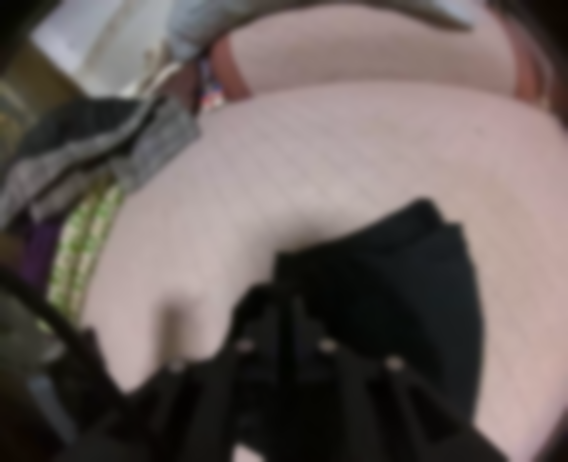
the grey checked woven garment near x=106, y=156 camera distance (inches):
14.4
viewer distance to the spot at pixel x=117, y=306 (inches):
11.6
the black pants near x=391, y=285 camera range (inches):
5.9
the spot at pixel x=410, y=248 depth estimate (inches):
6.1
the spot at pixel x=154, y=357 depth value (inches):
8.9
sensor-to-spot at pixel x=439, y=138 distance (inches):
8.0
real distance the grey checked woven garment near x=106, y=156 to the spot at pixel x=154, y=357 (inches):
18.0
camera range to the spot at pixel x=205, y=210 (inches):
11.6
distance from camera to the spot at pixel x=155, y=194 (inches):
14.7
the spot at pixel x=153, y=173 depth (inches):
16.0
